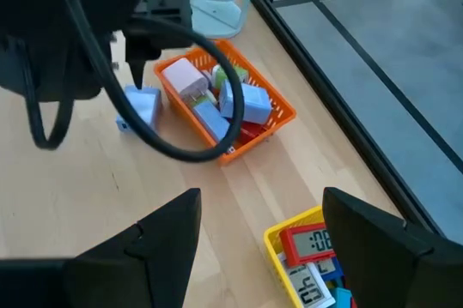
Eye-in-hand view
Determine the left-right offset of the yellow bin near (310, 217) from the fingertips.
right by 2.5 in

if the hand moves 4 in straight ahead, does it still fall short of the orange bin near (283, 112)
yes

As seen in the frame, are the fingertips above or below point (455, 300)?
above

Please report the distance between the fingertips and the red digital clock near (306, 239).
7.4 in

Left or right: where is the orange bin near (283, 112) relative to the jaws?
right

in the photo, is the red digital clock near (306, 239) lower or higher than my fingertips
lower

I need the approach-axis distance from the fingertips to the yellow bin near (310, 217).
6.0 in

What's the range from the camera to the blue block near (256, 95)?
13.1 in

